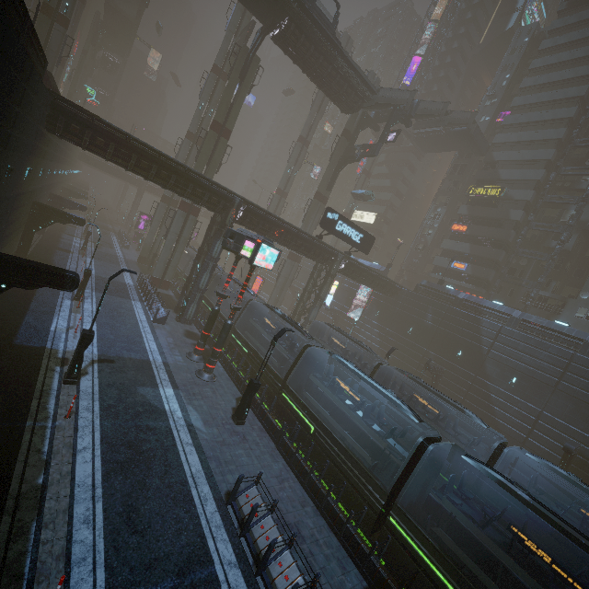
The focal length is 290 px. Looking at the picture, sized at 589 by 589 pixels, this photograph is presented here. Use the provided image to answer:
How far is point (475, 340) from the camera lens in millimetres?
32656

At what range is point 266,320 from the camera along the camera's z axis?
2162 centimetres

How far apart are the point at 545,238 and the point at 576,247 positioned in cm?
366

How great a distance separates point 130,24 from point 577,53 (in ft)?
250

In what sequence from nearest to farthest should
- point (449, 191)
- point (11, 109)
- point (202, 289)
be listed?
point (11, 109) < point (202, 289) < point (449, 191)

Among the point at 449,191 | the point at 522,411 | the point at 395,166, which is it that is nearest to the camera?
the point at 522,411

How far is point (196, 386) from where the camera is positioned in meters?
17.3

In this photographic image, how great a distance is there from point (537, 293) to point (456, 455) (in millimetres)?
32033

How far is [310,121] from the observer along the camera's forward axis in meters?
47.9

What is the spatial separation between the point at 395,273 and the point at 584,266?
34.5 meters

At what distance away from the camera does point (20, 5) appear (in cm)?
1016

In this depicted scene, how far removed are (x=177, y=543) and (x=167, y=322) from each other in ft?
60.4

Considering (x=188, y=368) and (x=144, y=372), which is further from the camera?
(x=188, y=368)

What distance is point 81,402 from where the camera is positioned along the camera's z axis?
1238 centimetres

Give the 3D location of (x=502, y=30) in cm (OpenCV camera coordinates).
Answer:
(4061, -5159, 5762)

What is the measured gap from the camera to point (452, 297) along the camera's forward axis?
119ft

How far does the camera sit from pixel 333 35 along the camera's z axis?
2877 cm

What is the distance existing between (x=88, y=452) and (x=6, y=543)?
10.7 feet

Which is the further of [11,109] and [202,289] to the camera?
[202,289]

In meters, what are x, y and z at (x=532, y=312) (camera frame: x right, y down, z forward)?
(32.14, 2.42, 39.78)

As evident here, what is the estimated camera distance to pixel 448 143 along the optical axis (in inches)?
1976

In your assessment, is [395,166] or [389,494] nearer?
[389,494]

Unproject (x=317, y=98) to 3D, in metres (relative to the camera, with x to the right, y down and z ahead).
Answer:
(3.62, -31.40, 47.28)
